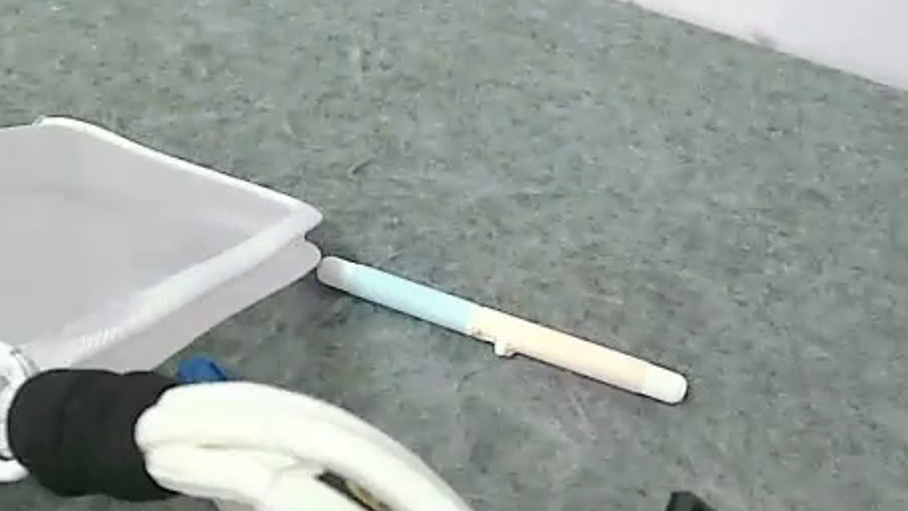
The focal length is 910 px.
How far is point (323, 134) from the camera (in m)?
0.431
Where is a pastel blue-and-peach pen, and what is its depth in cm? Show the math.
Pixel: (507, 332)
Endpoints: (317, 270), (684, 395)
Apparent span = sqrt((684 - 317)**2 + (395 - 270)**2) = 388 px
Real span ~ 15.0 cm
Depth = focal length * real span / apparent span = 910 * 15.0 / 388 = 35.2 cm
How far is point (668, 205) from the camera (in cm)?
41.4
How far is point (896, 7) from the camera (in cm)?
48.0
